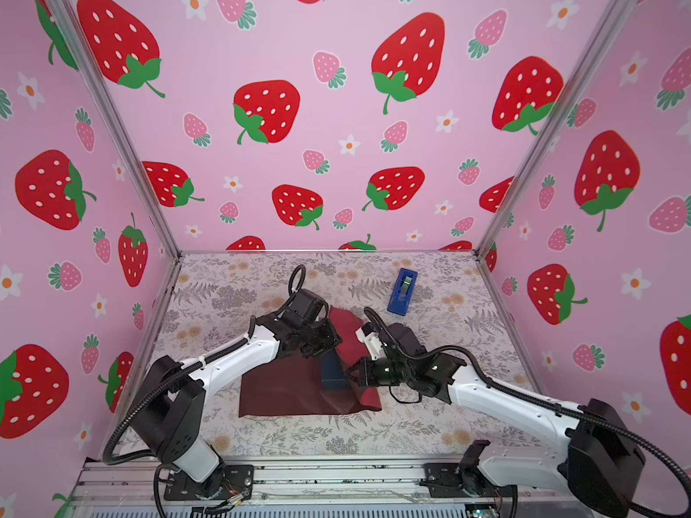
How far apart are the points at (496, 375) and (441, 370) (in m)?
0.459
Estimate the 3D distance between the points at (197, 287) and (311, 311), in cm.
60.7
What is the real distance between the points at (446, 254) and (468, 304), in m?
0.241
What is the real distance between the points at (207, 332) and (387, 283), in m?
0.633
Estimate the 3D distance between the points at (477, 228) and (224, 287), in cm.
95.7
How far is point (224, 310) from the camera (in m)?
1.075
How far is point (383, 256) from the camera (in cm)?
124.1
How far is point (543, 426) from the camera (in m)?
0.457
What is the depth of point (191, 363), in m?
0.485
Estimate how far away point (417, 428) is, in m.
0.838
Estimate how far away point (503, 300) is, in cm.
116.0
